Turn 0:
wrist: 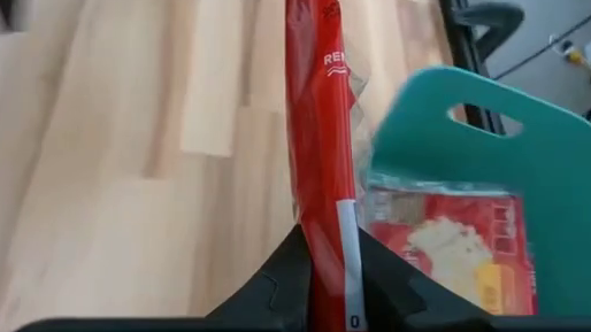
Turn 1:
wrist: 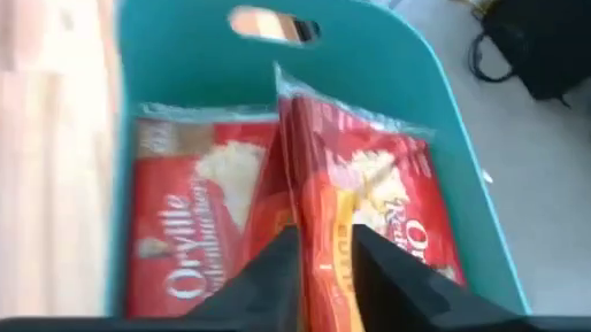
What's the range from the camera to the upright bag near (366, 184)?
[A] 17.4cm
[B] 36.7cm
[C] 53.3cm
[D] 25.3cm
A

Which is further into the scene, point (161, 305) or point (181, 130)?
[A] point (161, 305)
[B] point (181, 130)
B

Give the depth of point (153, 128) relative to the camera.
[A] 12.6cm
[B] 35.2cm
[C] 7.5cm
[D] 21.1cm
D

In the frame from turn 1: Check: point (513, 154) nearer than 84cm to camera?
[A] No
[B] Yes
A

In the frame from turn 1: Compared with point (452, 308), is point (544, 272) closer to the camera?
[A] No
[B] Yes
A

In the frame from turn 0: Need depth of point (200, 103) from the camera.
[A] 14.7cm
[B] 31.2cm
B

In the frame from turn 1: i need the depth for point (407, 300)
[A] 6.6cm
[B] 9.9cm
A

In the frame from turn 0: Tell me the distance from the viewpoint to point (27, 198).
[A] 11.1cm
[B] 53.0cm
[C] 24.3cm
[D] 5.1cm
C

